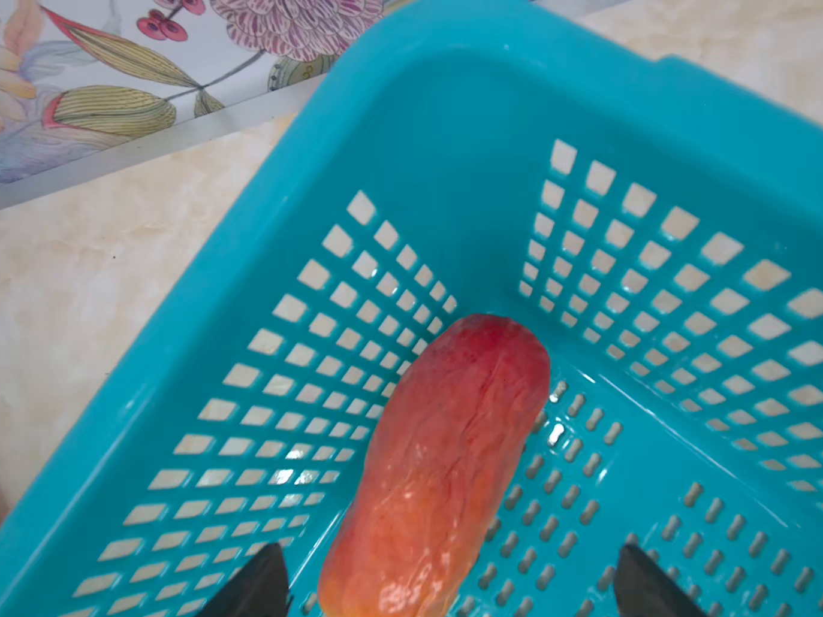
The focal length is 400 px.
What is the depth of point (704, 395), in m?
0.142
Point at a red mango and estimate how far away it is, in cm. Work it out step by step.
Location: (437, 480)
Opposite edges: (368, 450), (499, 507)
Size in pixels = √((499 − 368)² + (507 − 450)²) = 143 px
Real size ≈ 4.8 cm
Distance from the camera = focal length × real size / size in pixels = 400 × 4.8 / 143 = 13.4 cm
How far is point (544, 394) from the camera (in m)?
0.142
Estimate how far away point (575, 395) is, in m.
0.168
